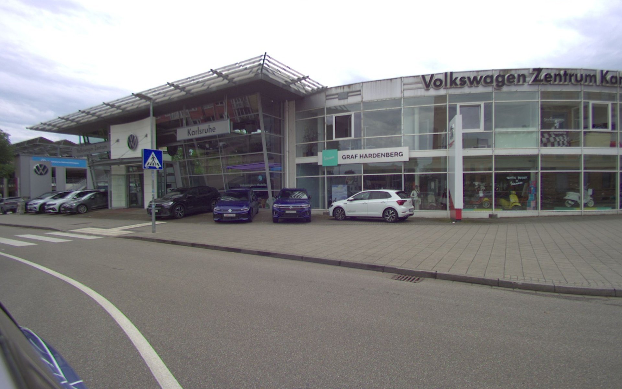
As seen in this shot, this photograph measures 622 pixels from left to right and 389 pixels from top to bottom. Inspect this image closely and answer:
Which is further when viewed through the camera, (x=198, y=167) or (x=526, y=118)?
(x=198, y=167)

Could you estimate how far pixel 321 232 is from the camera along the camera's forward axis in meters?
11.6

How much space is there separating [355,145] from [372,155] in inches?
91.2

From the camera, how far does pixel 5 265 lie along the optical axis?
7.30 m

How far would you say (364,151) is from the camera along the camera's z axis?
17.6 meters

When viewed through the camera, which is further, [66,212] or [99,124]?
[99,124]

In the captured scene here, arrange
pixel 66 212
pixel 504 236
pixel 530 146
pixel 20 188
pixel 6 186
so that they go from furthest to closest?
1. pixel 6 186
2. pixel 20 188
3. pixel 66 212
4. pixel 530 146
5. pixel 504 236

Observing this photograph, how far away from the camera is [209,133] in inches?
753

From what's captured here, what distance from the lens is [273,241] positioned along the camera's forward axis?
31.6 ft

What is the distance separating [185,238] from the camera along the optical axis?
34.9ft

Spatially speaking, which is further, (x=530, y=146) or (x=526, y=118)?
(x=526, y=118)

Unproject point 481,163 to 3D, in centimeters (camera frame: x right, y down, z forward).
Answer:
(950, -157, 1752)

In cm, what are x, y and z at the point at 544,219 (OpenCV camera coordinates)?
(1084, 116, 1472)

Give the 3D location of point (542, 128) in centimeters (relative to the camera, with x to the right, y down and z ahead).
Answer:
(1167, -309, 1595)

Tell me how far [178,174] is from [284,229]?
560 inches

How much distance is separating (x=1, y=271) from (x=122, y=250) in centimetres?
278

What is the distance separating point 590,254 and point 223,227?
1190cm

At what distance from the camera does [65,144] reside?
52.4 metres

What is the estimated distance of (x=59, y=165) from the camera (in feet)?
163

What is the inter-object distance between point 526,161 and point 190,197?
59.8ft

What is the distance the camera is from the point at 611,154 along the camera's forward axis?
55.2 feet

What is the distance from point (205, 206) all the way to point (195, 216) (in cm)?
80

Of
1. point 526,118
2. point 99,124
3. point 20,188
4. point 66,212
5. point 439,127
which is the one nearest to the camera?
point 526,118
